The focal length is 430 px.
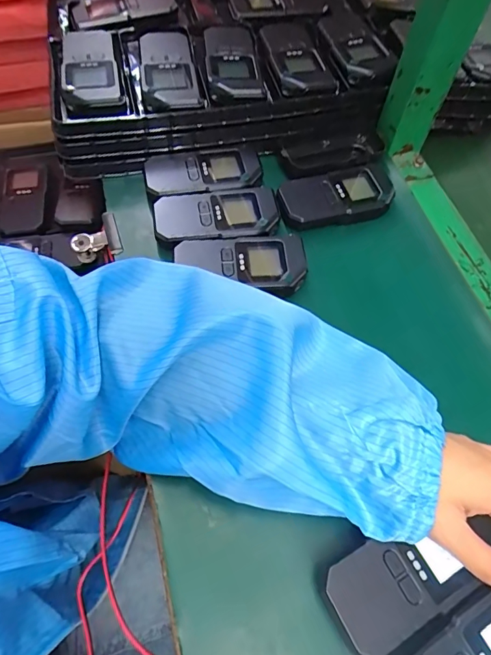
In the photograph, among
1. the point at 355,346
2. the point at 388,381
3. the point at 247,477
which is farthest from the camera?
the point at 355,346

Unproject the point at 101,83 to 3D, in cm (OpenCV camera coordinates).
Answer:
(-14.0, -23.7, 41.5)

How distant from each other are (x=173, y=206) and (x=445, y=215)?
273mm

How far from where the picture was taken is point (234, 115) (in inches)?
16.59

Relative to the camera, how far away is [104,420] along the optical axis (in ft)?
1.000

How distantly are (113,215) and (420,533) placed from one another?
36.1 cm

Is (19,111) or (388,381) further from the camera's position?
(19,111)

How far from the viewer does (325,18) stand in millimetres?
499

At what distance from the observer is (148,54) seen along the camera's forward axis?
0.439m

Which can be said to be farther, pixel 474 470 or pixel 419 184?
pixel 419 184

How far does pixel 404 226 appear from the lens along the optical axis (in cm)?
42.3

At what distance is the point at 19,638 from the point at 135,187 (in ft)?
1.250

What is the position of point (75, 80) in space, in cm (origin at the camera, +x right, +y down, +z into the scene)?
(-16.4, -23.9, 41.4)

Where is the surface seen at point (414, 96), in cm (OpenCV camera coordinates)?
(16.2, -22.2, 41.0)

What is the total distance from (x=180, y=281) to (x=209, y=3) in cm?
41.9

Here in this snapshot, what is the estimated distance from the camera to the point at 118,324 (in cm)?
29.3

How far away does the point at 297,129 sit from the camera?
1.467 ft

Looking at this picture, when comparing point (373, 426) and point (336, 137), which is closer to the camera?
point (373, 426)

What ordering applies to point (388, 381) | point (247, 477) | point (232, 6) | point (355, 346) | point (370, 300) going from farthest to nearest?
point (232, 6) → point (370, 300) → point (355, 346) → point (388, 381) → point (247, 477)

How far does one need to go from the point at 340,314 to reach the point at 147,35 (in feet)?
1.190

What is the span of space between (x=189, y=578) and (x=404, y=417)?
17.5 centimetres

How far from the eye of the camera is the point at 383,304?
387 millimetres

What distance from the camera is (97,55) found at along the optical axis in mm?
441
